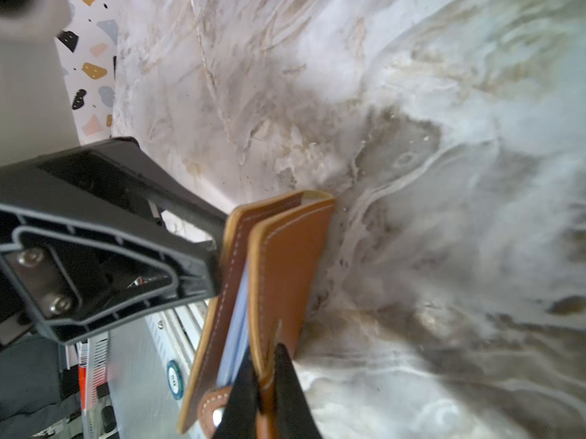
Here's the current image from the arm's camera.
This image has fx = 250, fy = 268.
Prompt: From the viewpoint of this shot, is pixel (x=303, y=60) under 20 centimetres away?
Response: Yes.

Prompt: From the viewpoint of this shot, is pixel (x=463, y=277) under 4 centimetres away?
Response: No.

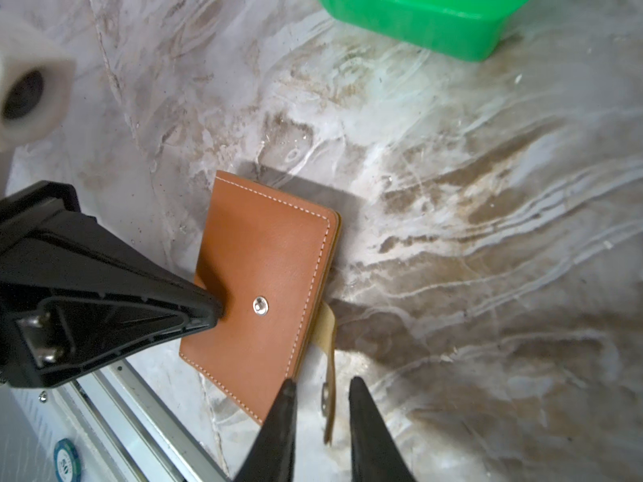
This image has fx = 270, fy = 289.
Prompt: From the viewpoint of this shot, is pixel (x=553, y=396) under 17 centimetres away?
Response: Yes.

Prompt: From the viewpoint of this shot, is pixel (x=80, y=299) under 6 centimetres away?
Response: No.

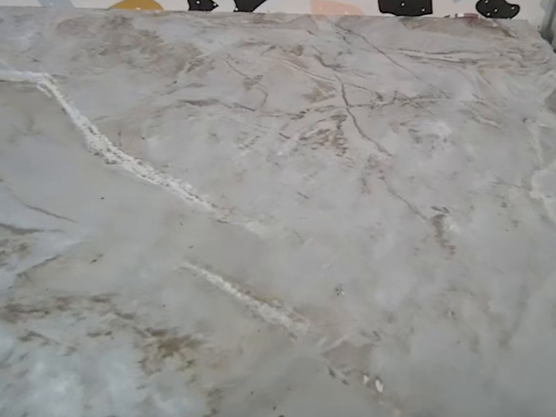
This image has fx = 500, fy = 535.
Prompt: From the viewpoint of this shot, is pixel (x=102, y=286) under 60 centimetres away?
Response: Yes.

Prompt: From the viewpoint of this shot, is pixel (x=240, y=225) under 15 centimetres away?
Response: No.

